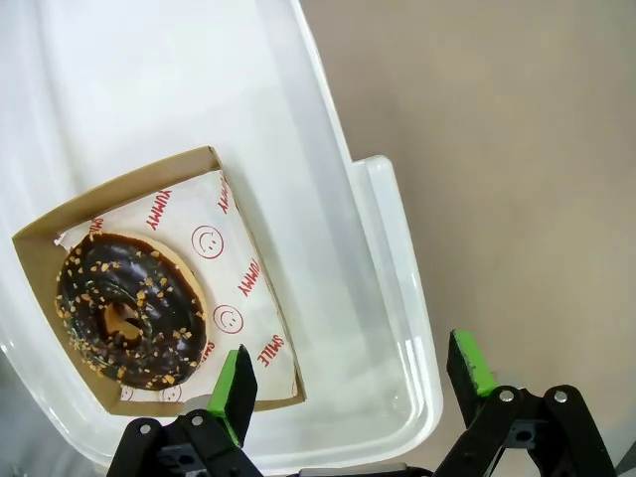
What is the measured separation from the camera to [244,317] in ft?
0.618

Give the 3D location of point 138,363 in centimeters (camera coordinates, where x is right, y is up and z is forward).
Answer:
(-9.6, -6.4, 17.0)

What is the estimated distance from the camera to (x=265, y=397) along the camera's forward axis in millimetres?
192

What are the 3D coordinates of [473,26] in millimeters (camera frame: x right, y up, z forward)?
(77, 108, 144)

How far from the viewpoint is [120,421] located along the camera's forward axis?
0.229 meters

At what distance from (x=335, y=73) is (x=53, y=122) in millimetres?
162

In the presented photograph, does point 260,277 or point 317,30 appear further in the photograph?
point 260,277

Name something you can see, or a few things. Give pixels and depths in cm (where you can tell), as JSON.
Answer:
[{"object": "chocolate donut", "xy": [129, 308]}, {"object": "white tray", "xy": [397, 298], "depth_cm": 16.5}]

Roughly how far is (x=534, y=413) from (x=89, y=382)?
0.235 meters

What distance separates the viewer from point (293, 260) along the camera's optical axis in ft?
0.583

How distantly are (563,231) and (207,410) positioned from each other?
0.202 meters

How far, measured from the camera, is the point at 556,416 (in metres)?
0.074

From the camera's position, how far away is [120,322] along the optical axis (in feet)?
0.579

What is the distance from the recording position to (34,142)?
6.50 inches

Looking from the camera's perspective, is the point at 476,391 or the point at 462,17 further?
the point at 462,17

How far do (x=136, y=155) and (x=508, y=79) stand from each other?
0.194 meters

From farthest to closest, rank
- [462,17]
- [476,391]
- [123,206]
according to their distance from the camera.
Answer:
1. [123,206]
2. [462,17]
3. [476,391]

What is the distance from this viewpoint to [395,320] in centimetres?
16.9
